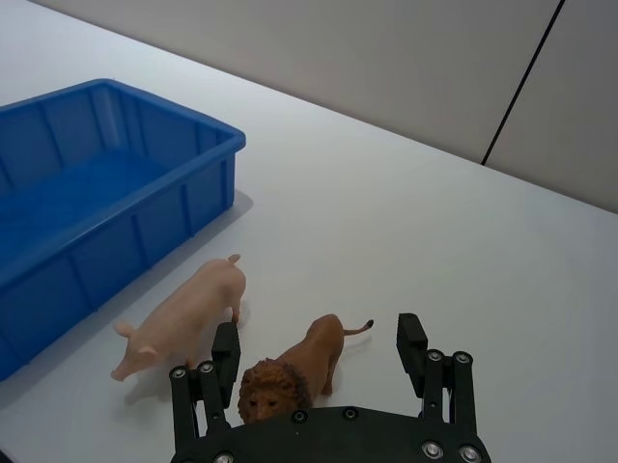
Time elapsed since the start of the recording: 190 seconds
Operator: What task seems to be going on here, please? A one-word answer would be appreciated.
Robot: Grasping
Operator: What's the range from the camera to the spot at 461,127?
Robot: 500 millimetres
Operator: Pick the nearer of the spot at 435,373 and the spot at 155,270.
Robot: the spot at 435,373
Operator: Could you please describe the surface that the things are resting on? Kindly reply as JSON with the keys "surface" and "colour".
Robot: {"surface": "flat tabletop", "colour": "white"}
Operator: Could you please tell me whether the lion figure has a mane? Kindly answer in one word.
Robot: Yes
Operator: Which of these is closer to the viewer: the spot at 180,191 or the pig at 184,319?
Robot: the pig at 184,319
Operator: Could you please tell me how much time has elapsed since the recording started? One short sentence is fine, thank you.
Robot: 190 seconds have elapsed since the recording started.
